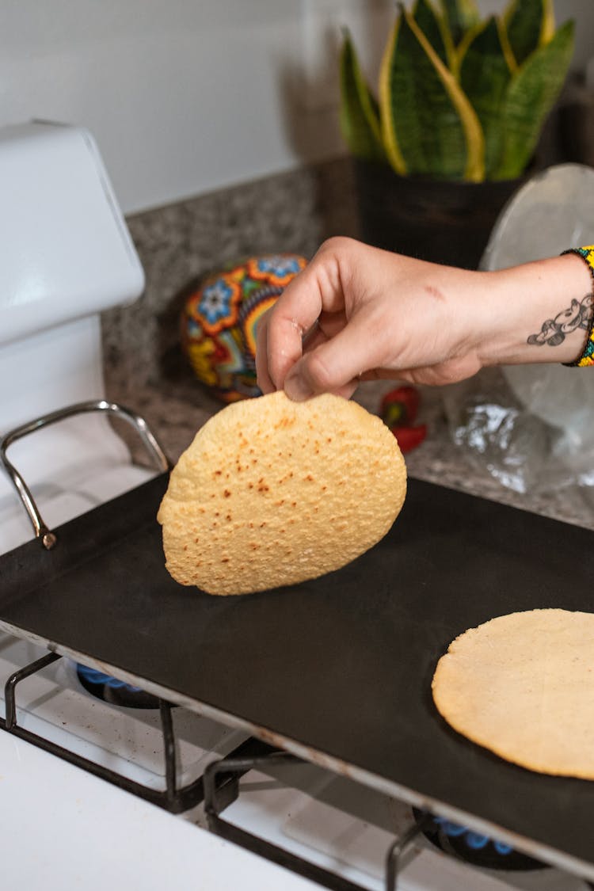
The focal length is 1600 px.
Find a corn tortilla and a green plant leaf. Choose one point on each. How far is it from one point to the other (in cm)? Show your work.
Corn tortilla: pixel (280, 493), depth ≈ 92.0 cm
Green plant leaf: pixel (426, 111), depth ≈ 122.2 cm
Offset across the image ≈ 30.3 cm
Depth offset = 122.2 − 92.0 = 30.2 cm
Straight-line distance = √(offset across the image² + depth offset²) = √(30.3² + 30.2²) = 42.8 cm
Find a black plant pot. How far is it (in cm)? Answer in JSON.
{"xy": [429, 214], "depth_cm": 124.7}
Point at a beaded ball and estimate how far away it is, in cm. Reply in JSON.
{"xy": [234, 321], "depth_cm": 117.2}
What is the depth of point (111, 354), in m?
1.208
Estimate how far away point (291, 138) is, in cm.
135.9
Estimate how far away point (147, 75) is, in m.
1.197
